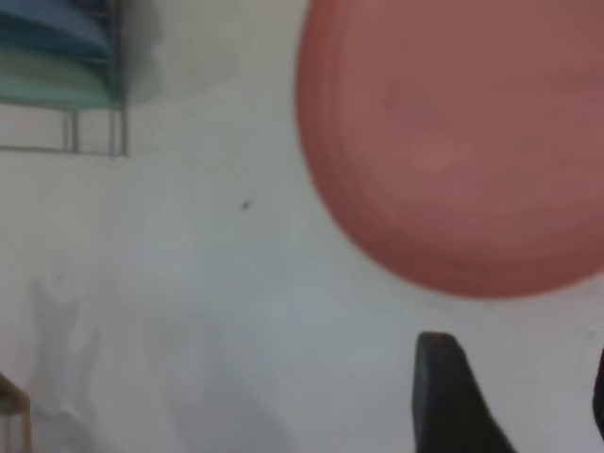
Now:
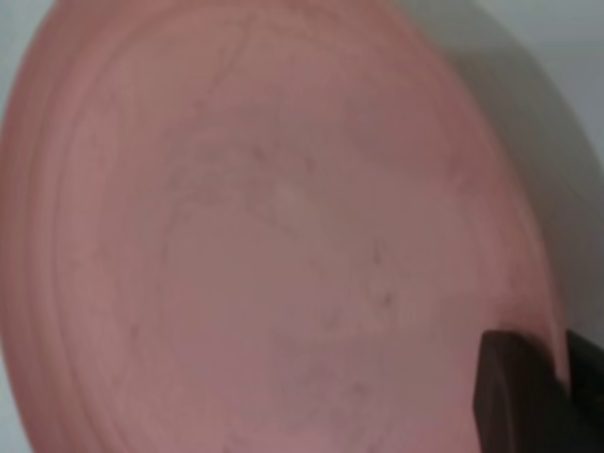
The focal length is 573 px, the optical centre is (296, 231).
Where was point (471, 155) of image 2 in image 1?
out of view
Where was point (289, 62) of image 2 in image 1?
out of view
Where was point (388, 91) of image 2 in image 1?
out of view
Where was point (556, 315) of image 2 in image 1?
out of view
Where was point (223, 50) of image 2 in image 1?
out of view
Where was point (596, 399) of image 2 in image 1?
on the gripper
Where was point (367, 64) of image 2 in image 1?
out of view
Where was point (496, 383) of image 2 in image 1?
on the gripper
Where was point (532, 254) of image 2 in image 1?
out of view
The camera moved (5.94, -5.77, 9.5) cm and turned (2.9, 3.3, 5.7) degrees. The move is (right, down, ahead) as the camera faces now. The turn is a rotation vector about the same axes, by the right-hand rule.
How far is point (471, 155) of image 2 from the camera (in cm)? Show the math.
In image 1: out of view, so can't triangulate
Depth: about 12.9 cm
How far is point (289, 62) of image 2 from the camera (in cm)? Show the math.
In image 1: out of view, so can't triangulate
Depth: about 15.5 cm
